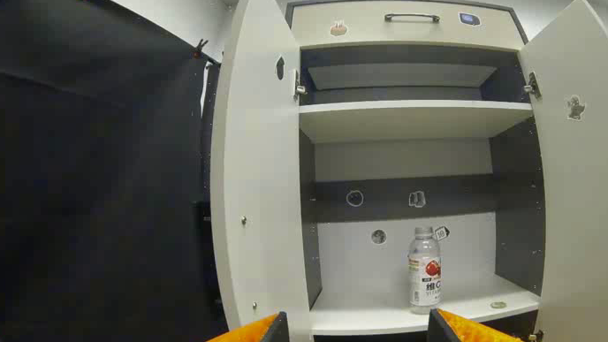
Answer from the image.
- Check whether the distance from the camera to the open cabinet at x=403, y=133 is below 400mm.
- no
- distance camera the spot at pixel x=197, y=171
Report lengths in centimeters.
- 112.7cm or so.
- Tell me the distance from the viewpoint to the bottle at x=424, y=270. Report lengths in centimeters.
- 44.7cm or so.
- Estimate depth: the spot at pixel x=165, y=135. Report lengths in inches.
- I'd say 38.2in.
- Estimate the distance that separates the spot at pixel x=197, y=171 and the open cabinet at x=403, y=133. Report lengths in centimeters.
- Just about 84.0cm.
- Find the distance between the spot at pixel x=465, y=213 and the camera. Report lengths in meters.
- It's roughly 0.639m from the lens.
